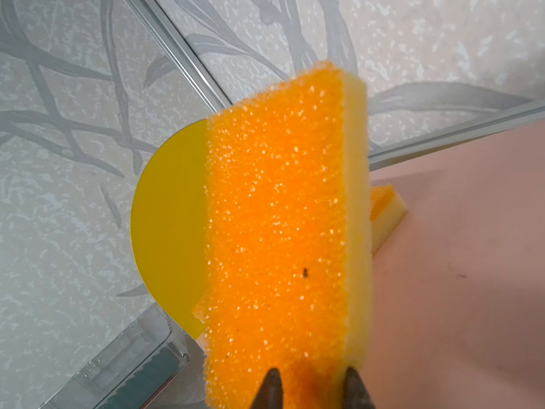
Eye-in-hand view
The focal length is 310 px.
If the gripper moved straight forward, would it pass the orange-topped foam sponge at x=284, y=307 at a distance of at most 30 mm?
yes
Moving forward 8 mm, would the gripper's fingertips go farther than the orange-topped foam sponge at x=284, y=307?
no
